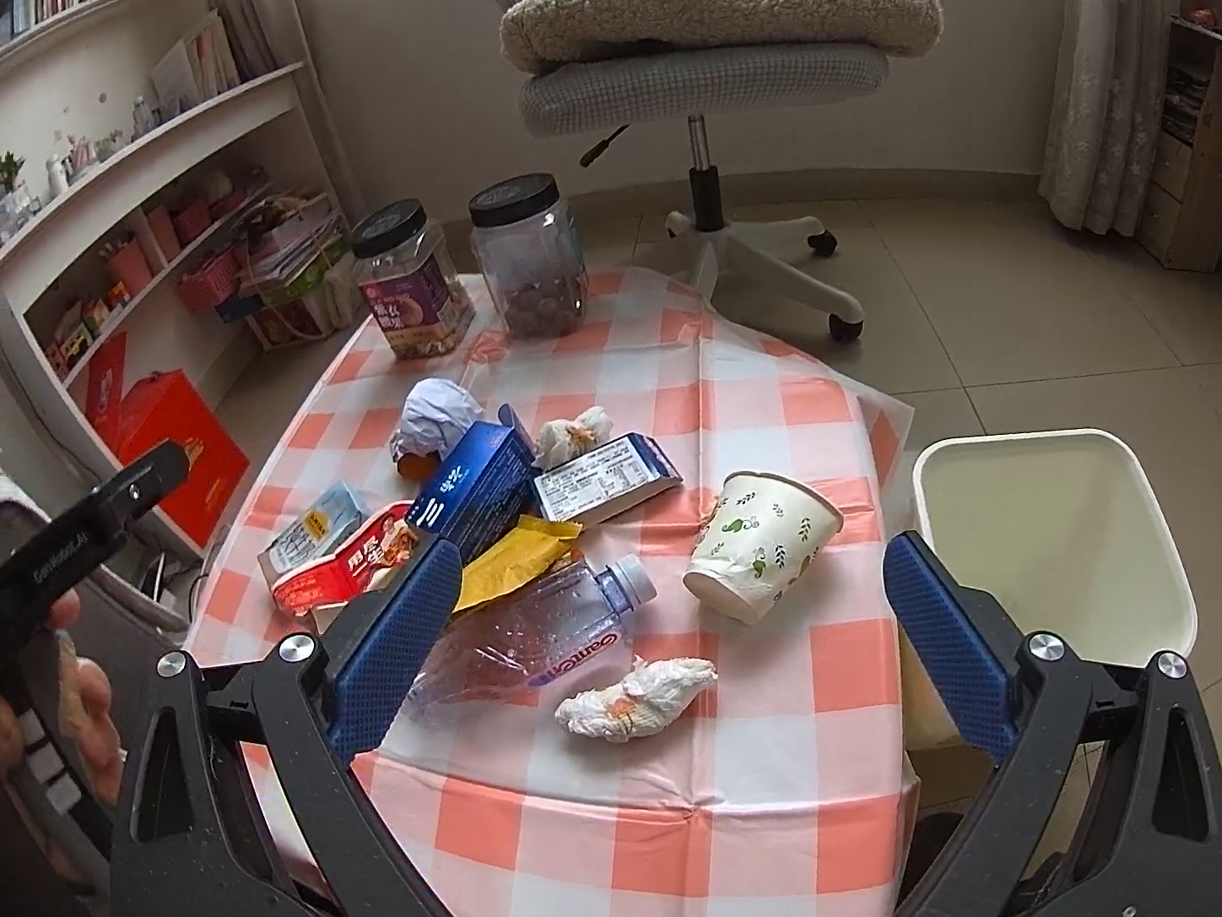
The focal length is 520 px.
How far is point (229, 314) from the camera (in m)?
1.094
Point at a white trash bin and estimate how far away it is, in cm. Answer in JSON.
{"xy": [1052, 523], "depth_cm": 38.8}
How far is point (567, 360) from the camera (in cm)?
51.4
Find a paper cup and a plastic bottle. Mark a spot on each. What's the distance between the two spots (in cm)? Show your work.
Paper cup: pixel (766, 527), depth: about 29.0 cm
Plastic bottle: pixel (537, 633), depth: about 26.8 cm
Gap in the image plane: about 14.5 cm
Depth gap = 29.0 - 26.8 = 2.2 cm
Total distance = sqrt(gap in the image plane^2 + depth gap^2) = sqrt(14.5^2 + 2.2^2) = 14.7 cm
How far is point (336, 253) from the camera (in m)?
1.197
